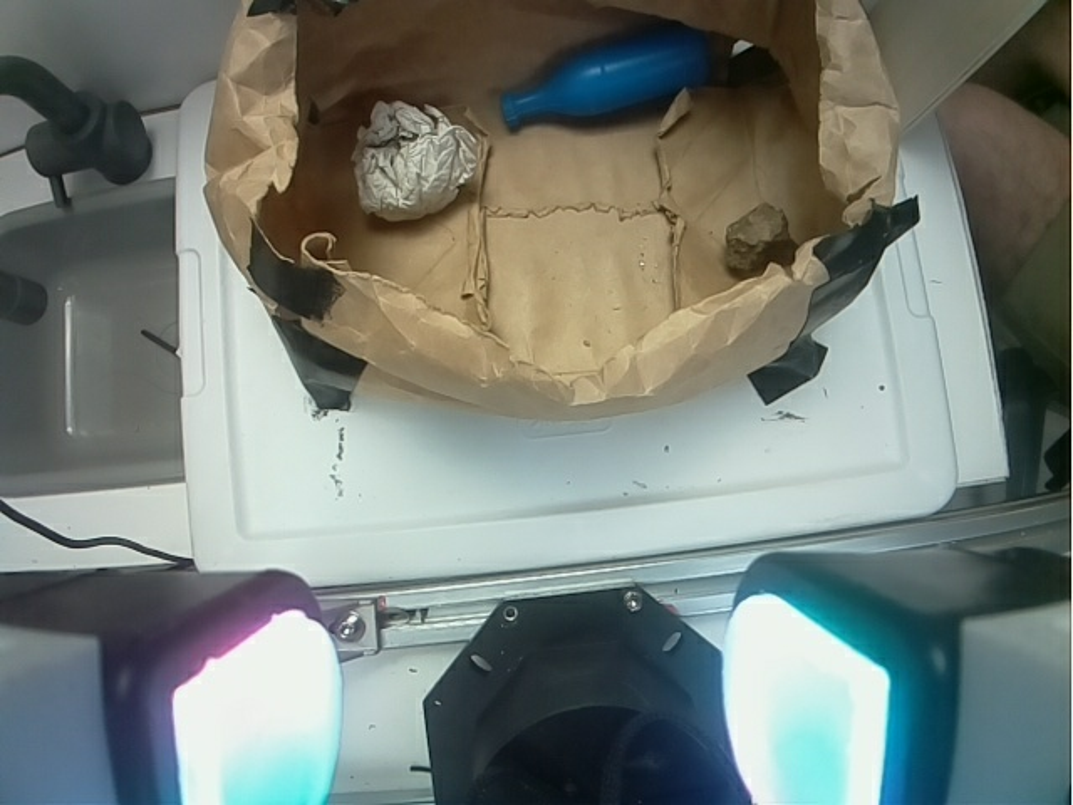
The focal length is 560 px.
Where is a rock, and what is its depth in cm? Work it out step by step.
Location: (758, 237)
Edge pixels: (725, 252), (788, 226)
Size in pixels = sqrt((788 - 725)**2 + (252 - 226)**2) = 68 px
Real size ~ 3.3 cm
Distance = focal length * real size / size in pixels = 560 * 3.3 / 68 = 27.2 cm
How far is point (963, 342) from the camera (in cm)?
29.3
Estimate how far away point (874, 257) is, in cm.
17.3
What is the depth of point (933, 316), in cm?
29.5
